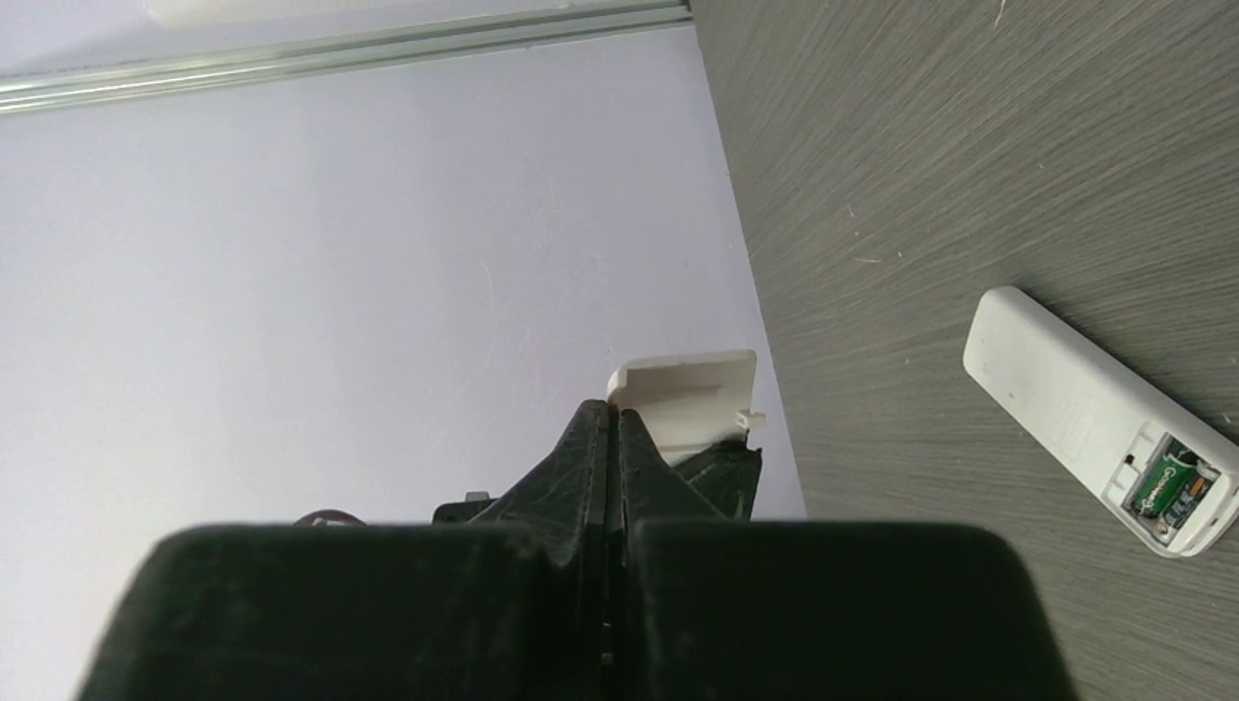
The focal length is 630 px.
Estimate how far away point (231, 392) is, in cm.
72.7
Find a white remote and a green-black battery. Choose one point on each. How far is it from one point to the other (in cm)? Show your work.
White remote: pixel (1089, 418), depth ≈ 26.6 cm
Green-black battery: pixel (1169, 484), depth ≈ 24.0 cm
Gap in the image plane ≈ 2.6 cm
Depth gap = 26.6 − 24.0 = 2.6 cm
Distance = √(gap in the image plane² + depth gap²) = √(2.6² + 2.6²) = 3.7 cm
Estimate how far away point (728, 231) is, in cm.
78.9
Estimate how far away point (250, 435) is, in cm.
72.2
